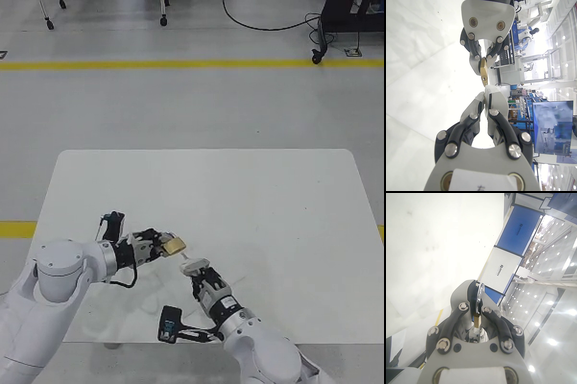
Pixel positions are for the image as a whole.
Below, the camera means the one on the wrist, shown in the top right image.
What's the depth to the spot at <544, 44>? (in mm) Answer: It's 5030 mm away.
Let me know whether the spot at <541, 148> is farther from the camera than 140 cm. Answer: yep
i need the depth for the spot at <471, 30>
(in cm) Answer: 14.4 cm or so.
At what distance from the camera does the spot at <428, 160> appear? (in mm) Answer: I'd say 211 mm.
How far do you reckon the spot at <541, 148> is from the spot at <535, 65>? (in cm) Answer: About 244.3 cm.
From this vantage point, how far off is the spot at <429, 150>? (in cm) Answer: About 21.7 cm from the camera.
